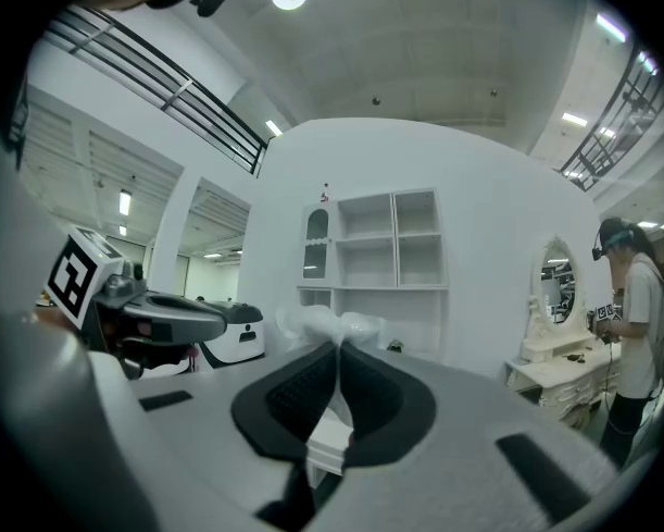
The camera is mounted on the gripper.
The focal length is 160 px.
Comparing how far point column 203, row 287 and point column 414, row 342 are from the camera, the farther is point column 203, row 287.
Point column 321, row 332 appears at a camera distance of 0.107 meters.
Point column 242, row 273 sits 1.942 meters from the camera.
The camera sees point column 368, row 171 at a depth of 1.395 meters.
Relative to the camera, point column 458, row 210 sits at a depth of 1.005 meters.
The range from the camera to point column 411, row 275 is 1.102 meters.
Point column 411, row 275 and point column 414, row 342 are 0.473 meters apart.
